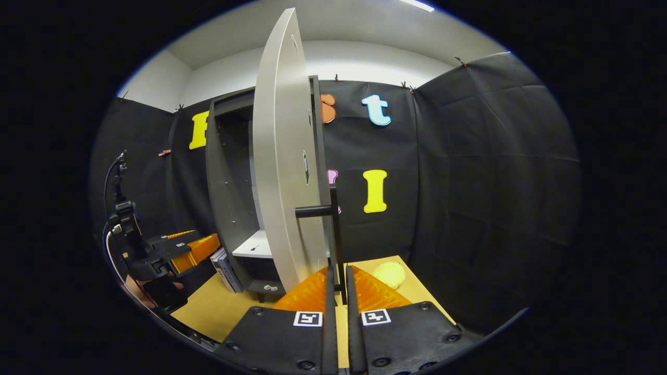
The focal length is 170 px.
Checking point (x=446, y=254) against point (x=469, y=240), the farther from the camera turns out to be point (x=446, y=254).
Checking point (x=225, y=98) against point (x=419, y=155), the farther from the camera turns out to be point (x=419, y=155).
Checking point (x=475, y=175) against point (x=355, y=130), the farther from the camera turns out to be point (x=355, y=130).
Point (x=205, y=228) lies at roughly 269mm from the camera.
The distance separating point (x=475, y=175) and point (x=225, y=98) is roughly 310mm.
